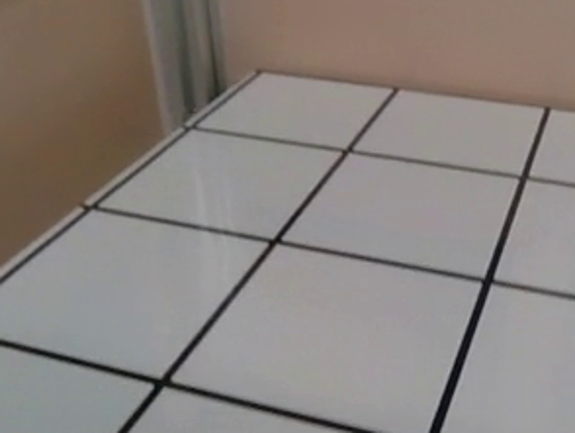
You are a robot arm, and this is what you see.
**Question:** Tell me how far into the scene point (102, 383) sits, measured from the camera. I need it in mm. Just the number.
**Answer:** 292

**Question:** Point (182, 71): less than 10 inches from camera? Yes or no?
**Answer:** No

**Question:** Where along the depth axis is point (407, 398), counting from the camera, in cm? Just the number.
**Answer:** 27.3

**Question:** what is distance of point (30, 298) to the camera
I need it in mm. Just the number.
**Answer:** 342

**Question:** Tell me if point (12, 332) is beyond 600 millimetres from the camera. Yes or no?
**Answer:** No

